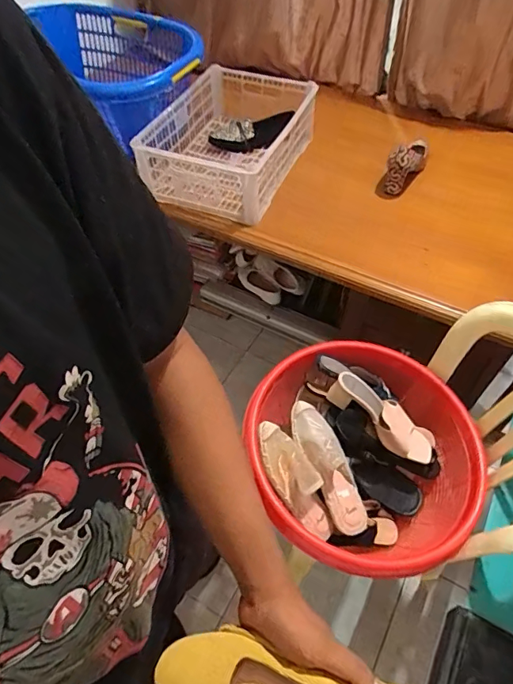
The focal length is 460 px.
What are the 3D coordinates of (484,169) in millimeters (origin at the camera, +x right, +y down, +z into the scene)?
(592, -446, 1193)

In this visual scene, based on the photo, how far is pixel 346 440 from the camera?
923 millimetres

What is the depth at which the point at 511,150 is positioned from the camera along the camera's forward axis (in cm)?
123.8

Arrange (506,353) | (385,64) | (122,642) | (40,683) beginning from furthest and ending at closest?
1. (385,64)
2. (506,353)
3. (122,642)
4. (40,683)

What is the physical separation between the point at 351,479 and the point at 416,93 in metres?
1.163

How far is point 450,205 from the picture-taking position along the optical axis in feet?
3.760

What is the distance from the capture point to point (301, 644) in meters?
0.399

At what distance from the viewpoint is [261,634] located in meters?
0.423

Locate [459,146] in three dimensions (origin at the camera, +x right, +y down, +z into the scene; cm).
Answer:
(55.2, -53.3, 125.1)

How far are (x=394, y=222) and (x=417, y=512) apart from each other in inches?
25.69

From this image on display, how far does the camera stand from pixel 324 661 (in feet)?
1.288

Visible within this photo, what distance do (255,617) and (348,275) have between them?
0.718 metres

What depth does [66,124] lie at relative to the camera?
9.39 inches

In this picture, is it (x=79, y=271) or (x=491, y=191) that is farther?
(x=491, y=191)

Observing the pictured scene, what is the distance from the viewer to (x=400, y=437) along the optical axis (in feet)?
2.998

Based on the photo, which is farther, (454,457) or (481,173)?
(481,173)

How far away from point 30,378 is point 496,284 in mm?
957

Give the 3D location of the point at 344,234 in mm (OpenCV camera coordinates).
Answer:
(213, -259, 1112)

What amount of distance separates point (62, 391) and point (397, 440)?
30.16 inches

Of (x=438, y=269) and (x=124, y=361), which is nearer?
(x=124, y=361)

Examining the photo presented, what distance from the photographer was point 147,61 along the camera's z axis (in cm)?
138.9

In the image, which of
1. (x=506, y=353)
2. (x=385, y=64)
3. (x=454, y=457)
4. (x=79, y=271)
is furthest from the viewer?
(x=385, y=64)

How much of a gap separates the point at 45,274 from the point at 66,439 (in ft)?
0.319
